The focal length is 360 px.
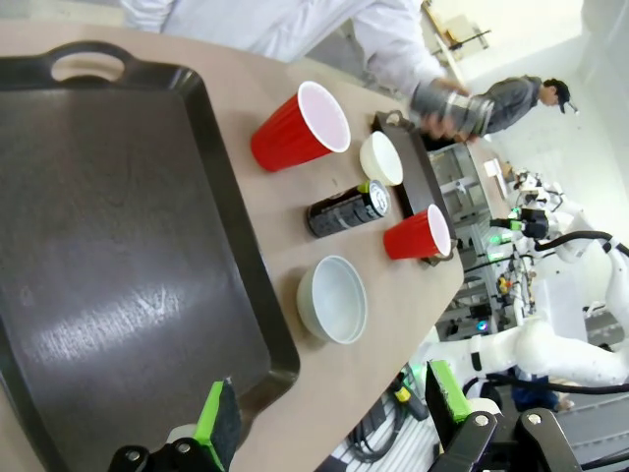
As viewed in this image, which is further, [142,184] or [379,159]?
[379,159]

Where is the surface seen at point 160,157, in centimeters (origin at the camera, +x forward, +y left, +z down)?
(36.3, 16.1, -9.4)

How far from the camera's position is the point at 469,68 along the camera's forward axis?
1945 mm

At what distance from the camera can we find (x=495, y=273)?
1.606m

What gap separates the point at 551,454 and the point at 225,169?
39.4cm

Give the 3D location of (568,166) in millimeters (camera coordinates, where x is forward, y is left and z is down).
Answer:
(2040, -1874, -552)

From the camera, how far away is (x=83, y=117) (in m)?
0.296

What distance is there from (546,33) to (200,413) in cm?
265.3

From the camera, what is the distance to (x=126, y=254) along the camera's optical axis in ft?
1.006

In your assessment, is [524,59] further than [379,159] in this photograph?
Yes

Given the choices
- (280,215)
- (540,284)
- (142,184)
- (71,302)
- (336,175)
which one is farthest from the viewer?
(540,284)

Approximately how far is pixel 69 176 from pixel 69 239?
0.197ft

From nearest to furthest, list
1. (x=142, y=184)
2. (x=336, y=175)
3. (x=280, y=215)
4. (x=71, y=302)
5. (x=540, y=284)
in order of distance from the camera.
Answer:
(x=71, y=302) < (x=142, y=184) < (x=280, y=215) < (x=336, y=175) < (x=540, y=284)

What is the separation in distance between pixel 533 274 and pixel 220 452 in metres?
2.350

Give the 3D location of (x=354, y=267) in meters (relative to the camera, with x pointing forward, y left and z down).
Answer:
(0.571, -0.076, 0.039)

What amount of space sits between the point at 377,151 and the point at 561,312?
1.547 metres

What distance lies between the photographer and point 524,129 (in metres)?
2.201

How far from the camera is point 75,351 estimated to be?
242 millimetres

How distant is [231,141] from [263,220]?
11.4 centimetres

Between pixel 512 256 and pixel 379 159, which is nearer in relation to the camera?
pixel 379 159

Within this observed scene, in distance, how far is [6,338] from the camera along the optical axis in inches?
7.70

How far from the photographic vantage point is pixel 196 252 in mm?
370

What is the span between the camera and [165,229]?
34.7 centimetres
